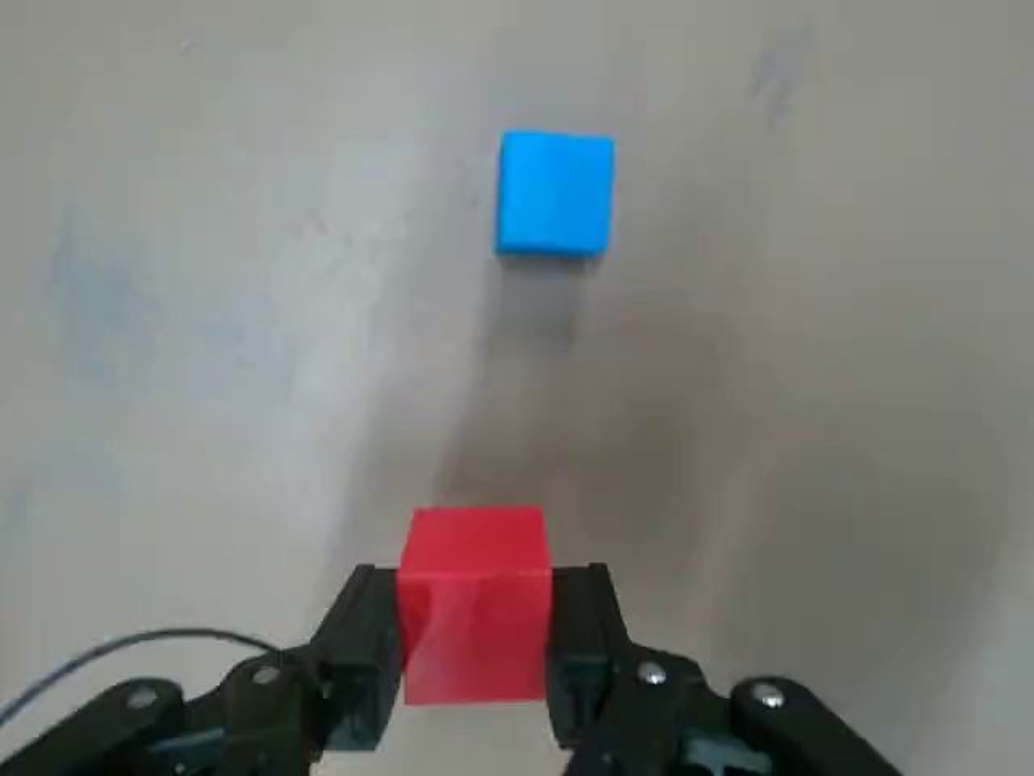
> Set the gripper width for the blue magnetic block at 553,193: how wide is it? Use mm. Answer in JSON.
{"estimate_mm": 37}
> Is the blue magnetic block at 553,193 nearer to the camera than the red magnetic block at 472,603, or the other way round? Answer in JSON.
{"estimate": "red magnetic block"}
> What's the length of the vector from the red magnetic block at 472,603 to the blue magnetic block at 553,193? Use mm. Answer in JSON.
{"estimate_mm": 127}
